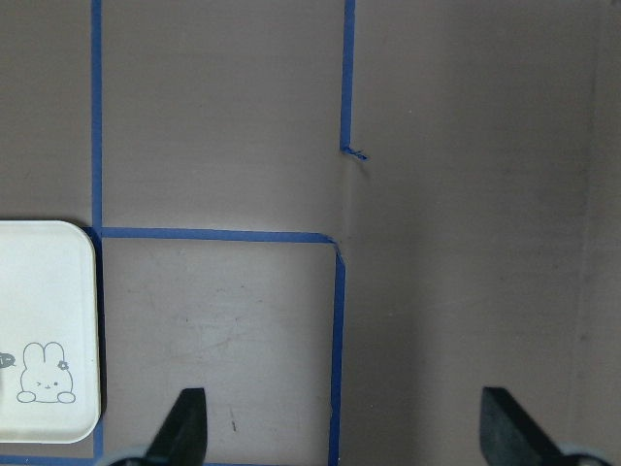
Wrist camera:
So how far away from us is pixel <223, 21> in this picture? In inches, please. Looks like 16.7 in.
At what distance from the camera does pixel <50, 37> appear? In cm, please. Around 42.7 cm.
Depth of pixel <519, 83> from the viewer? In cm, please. 42.9 cm, roughly.
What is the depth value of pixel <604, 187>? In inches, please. It's roughly 17.2 in from the lens.
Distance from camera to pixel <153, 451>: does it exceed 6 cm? Yes
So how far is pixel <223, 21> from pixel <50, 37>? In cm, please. The distance is about 16.6 cm.
